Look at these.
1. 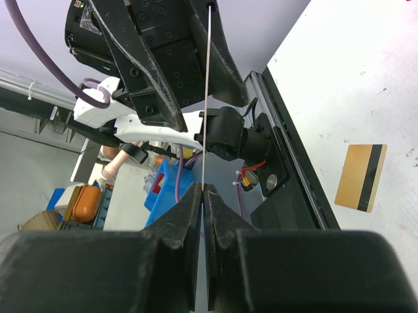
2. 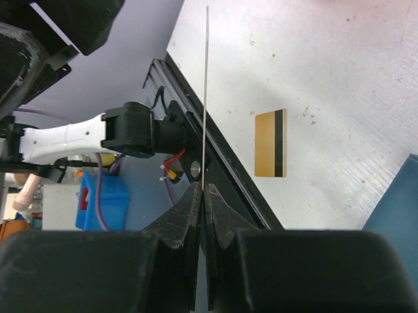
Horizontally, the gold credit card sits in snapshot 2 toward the right.
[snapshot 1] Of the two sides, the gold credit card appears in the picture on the right.
